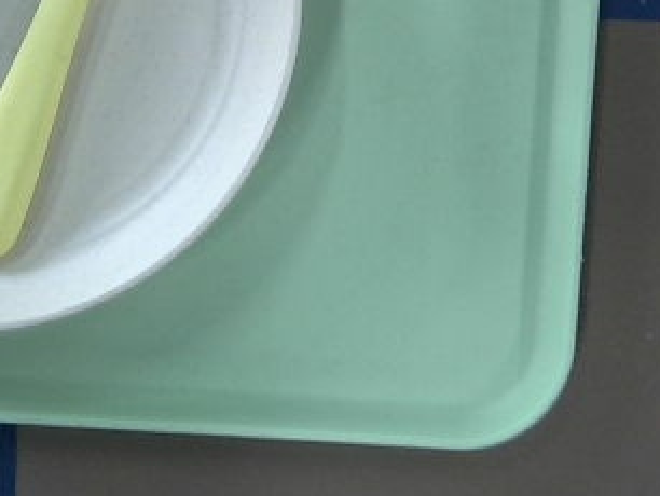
The z-distance from the camera to the spot at pixel <115, 208> is 0.31 m.
The camera sees the spot at pixel <419, 350> at a depth of 0.32 m.
The z-distance from the camera to the spot at pixel <244, 300> is 0.32 m.
Measured point to point, the spot at pixel <266, 102> and the spot at pixel <484, 494> are 0.14 m apart.
The distance from the camera to the spot at pixel <266, 102> is 0.29 m.
The depth of the spot at pixel <154, 244> is 0.30 m.
